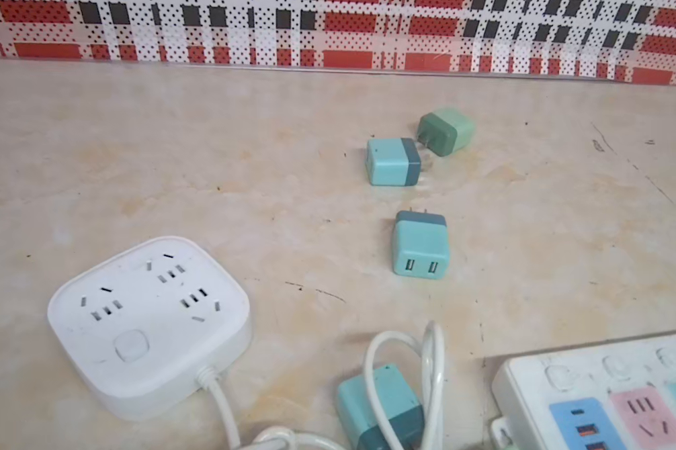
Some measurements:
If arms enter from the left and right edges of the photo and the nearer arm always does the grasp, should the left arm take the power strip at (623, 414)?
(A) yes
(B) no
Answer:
B
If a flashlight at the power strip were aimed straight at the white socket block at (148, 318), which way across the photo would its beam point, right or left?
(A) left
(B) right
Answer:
A
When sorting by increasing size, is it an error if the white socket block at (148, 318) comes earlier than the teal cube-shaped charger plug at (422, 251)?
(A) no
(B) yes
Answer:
B
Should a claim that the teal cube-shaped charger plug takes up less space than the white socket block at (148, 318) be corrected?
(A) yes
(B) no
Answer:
B
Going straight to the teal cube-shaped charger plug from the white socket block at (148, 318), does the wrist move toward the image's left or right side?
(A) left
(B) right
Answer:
B
